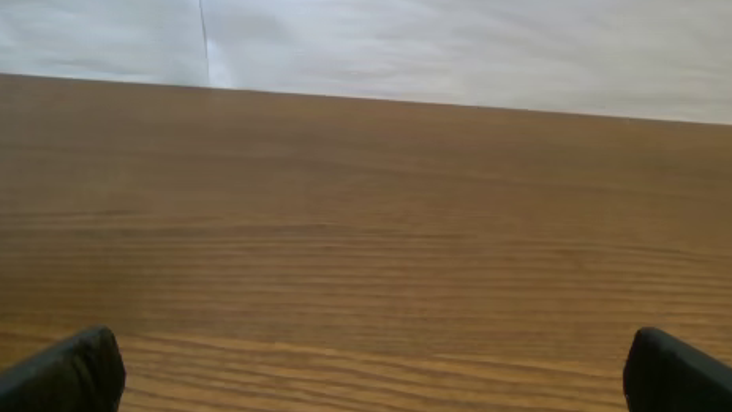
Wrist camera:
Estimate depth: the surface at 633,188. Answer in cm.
49.4
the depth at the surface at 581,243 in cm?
41.7
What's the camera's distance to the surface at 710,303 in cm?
36.6
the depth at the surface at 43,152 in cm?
49.5
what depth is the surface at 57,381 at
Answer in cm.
8.2
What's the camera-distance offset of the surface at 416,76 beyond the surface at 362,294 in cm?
26.0
